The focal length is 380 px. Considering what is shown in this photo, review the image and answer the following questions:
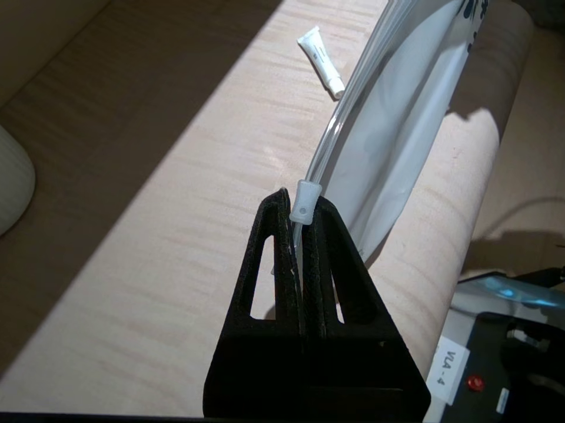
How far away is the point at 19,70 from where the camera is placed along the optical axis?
0.299 meters

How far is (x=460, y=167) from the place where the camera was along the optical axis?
272mm

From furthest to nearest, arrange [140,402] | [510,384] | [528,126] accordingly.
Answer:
[528,126] → [510,384] → [140,402]

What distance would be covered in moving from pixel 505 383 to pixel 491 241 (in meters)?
0.469

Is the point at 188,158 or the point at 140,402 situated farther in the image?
the point at 188,158

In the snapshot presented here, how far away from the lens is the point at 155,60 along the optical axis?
1.052 feet

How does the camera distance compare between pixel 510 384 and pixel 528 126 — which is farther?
pixel 528 126

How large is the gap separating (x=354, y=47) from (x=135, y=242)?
0.236m

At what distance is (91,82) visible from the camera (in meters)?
0.311

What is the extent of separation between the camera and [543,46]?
1381 millimetres

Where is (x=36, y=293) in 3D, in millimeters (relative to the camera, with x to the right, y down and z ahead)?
(-154, 52, 229)

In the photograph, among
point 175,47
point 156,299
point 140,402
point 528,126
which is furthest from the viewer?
point 528,126

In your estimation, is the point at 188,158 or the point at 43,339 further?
the point at 188,158

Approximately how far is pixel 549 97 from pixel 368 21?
4.101 ft

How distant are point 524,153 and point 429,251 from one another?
3.791ft

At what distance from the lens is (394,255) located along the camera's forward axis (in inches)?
9.44

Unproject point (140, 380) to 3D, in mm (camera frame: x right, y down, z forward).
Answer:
(-80, 95, 206)

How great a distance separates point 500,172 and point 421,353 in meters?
1.107

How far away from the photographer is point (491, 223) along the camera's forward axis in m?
1.087

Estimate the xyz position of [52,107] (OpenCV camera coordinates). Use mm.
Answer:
(-187, -85, 298)

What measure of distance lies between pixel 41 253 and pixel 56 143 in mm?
91

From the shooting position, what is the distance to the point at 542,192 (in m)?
1.133

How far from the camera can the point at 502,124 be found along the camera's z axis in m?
0.302
